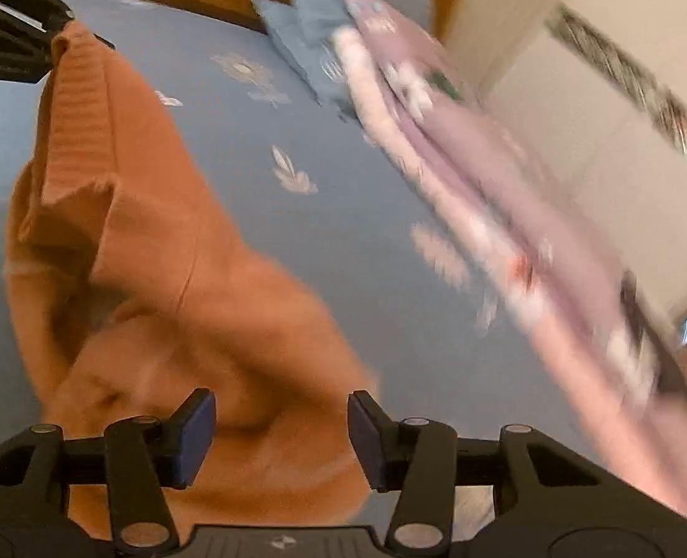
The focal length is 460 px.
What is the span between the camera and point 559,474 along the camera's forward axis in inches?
3.03

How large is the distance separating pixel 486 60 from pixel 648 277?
1327mm

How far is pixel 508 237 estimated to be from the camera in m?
0.829

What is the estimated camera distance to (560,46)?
6.525 feet

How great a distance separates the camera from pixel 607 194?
1.931 m

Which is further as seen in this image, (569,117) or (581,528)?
(569,117)

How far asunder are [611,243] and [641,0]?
1256 millimetres

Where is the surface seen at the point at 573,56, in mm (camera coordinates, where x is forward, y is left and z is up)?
(1952, -1181, 1107)

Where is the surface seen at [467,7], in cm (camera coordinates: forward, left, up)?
(176.6, -57.8, 119.1)

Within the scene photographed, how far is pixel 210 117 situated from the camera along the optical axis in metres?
0.698

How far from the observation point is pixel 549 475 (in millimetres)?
78

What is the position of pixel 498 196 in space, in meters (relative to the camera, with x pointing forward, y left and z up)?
(0.838, -0.293, 0.155)

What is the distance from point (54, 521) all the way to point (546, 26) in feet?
8.634

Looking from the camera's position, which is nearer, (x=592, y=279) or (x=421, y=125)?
(x=592, y=279)

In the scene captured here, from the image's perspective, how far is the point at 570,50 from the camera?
6.416ft

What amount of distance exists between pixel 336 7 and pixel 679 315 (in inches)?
76.01

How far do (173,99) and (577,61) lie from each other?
208.8cm

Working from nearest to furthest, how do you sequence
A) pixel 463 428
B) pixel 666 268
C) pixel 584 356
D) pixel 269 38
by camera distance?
pixel 463 428
pixel 584 356
pixel 269 38
pixel 666 268

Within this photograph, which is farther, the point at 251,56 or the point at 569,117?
the point at 569,117

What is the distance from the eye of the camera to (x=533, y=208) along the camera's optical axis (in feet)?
2.675

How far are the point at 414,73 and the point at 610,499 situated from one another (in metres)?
1.026

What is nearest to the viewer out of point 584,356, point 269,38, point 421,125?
point 584,356

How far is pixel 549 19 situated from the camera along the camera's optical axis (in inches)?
78.57
